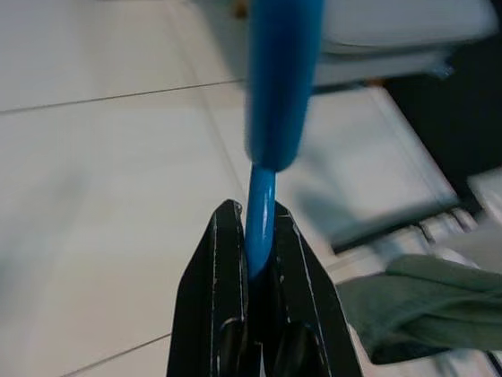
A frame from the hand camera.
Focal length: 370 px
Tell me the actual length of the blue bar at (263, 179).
2.3 centimetres
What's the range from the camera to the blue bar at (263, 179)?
8.0 centimetres
